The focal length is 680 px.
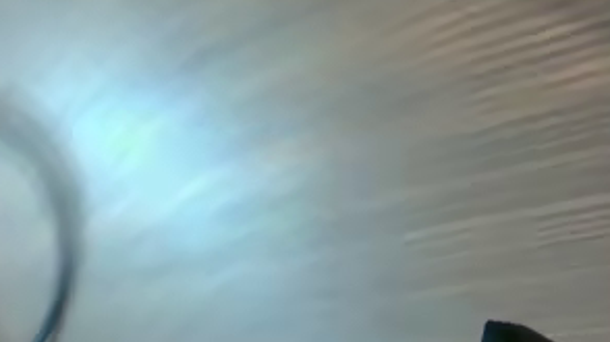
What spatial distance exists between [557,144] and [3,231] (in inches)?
8.91

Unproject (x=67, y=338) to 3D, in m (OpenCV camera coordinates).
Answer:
(-0.100, 0.071, 0.279)

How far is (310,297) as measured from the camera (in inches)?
9.06

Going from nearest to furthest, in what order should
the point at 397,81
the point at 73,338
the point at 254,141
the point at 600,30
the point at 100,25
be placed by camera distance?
the point at 600,30, the point at 397,81, the point at 254,141, the point at 100,25, the point at 73,338

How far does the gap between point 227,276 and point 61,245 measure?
8.1 centimetres

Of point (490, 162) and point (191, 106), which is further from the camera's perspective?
point (191, 106)

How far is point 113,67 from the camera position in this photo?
0.25 meters

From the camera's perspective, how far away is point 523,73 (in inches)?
7.67

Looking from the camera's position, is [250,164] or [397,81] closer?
[397,81]

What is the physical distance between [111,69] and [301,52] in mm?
82

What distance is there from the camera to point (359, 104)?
21.5cm

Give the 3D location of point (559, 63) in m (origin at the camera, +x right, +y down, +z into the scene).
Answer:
(0.067, -0.030, 0.191)

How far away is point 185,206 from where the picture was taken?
0.25 metres

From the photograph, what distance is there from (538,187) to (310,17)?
8.4 centimetres

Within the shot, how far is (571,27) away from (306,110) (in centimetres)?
8.0

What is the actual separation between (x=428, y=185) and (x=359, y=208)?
23 mm

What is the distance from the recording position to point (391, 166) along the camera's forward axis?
8.41 inches

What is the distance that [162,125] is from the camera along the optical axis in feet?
0.81

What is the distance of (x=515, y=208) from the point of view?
201 mm

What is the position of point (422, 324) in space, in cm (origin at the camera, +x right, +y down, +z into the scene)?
(3.4, 4.6, 21.6)

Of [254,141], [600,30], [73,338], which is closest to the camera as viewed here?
[600,30]

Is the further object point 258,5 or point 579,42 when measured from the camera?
point 258,5

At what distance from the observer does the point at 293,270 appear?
23.1 cm
